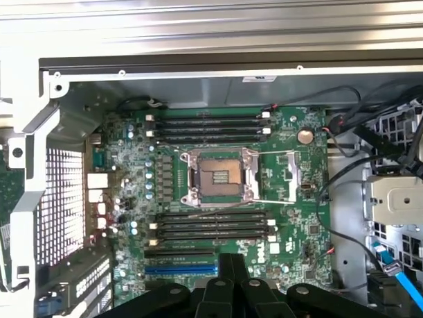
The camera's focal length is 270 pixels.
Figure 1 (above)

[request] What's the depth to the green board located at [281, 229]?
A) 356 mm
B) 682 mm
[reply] A)
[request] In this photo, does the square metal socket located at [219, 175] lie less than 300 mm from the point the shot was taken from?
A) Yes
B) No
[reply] B)
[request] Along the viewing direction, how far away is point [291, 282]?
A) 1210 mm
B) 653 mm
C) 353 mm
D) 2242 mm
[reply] C)
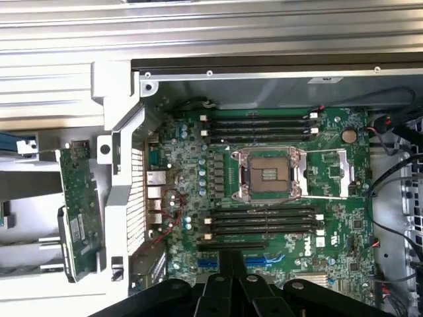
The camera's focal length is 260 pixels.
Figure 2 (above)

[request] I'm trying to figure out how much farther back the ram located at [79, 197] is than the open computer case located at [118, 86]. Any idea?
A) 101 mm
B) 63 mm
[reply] A)
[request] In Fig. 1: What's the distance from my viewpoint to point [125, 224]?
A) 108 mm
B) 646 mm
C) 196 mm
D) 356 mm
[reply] D)
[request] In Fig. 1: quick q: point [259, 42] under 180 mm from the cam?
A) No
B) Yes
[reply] A)
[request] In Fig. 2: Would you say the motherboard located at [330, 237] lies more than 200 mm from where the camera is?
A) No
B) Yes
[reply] B)
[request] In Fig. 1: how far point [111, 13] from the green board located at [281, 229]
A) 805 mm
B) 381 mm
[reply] B)
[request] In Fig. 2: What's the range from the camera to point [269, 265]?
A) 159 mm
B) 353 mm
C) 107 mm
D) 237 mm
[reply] B)
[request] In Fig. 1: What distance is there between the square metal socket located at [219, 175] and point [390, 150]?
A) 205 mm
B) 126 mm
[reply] A)
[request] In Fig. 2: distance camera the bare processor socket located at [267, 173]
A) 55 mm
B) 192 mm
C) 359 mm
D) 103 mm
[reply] C)
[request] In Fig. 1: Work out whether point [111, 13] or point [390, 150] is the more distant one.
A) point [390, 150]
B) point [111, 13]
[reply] B)
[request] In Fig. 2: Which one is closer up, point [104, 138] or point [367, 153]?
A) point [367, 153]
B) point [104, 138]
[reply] B)
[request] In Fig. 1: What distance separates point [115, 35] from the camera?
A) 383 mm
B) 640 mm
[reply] A)
